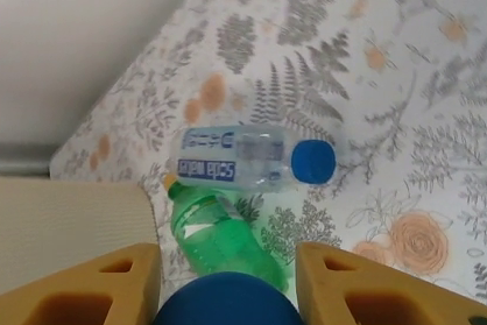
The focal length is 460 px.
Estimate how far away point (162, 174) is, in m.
0.545
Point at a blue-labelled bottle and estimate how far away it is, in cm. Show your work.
Location: (231, 157)
Edge pixels: (253, 125), (253, 189)
Size in pixels = 189 - 125 = 64 px
Actual size ≈ 4.9 cm
Depth = focal length * actual size / size in pixels = 460 * 4.9 / 64 = 35.2 cm
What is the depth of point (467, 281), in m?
0.272
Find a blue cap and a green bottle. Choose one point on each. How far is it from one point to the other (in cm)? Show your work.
Blue cap: at (313, 157), depth ≈ 32.5 cm
Green bottle: at (218, 242), depth ≈ 37.6 cm
Difference in the image plane ≈ 10.2 cm
Depth difference = 37.6 - 32.5 = 5.1 cm
Straight-line distance = sqrt(difference in the image plane^2 + depth difference^2) = sqrt(10.2^2 + 5.1^2) = 11.4 cm
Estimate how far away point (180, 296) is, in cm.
8.2
